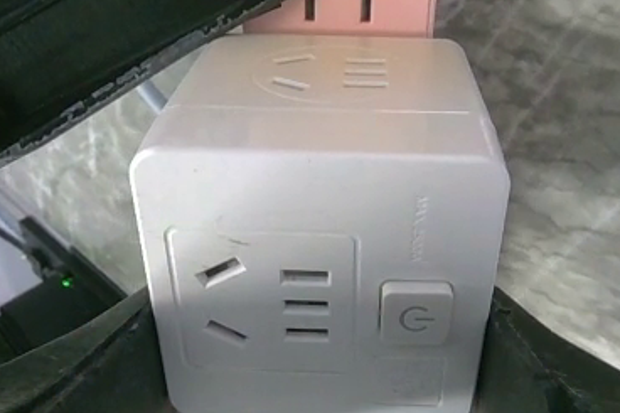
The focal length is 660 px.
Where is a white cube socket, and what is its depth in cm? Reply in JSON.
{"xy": [319, 177], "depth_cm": 10.1}
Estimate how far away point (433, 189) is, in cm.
10.2
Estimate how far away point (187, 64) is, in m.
0.29
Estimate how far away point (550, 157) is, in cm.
18.2
